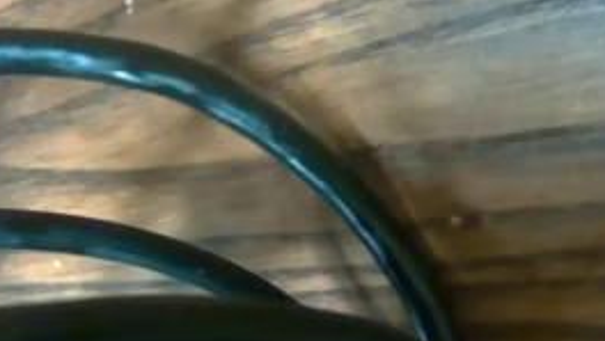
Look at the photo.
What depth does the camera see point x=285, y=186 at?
9 cm.
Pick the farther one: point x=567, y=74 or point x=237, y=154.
Point x=237, y=154.
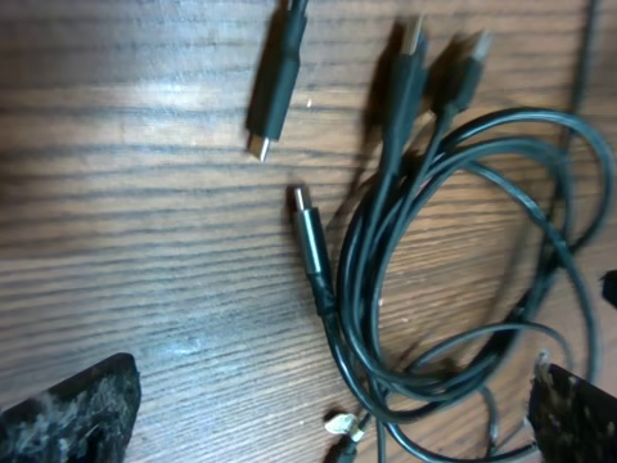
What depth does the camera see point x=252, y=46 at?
12 cm.
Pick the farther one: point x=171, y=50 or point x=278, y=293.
Point x=278, y=293.
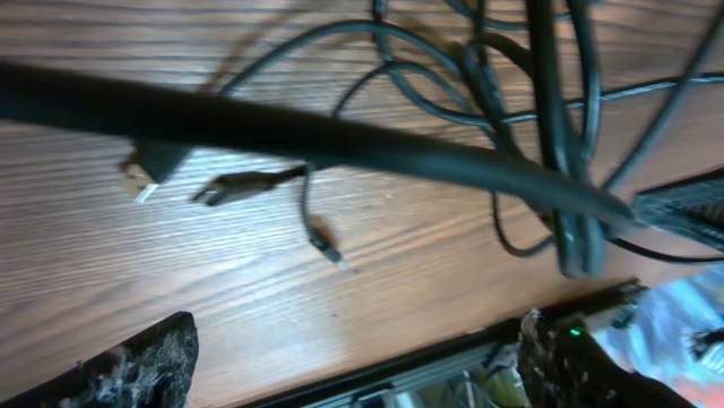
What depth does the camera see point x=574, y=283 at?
43 cm.
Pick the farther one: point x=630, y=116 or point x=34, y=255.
Point x=630, y=116.
